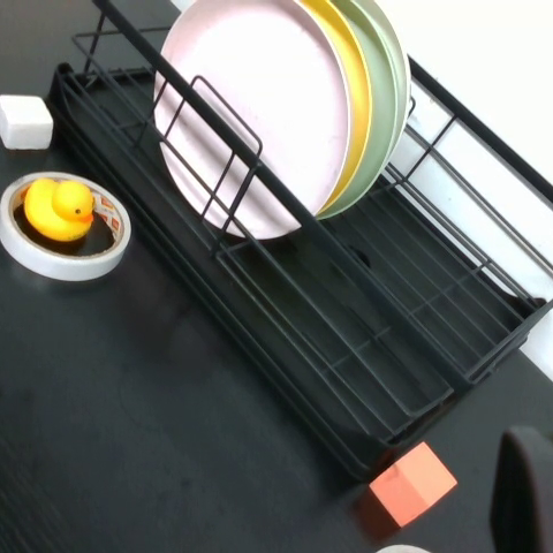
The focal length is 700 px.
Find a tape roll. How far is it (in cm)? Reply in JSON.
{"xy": [45, 262], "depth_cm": 48.3}
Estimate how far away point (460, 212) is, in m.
0.727
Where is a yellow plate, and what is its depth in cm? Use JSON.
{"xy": [347, 40], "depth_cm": 49.7}
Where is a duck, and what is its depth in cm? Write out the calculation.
Location: (58, 206)
Edge pixels: (25, 207), (92, 213)
Size in pixels = √((92 − 25)² + (213 − 207)²) = 67 px
True size ≈ 4.7 cm
Distance from the camera = focal length × true size / size in pixels = 700 × 4.7 / 67 = 49.1 cm
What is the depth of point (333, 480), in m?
0.491
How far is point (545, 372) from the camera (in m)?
0.708
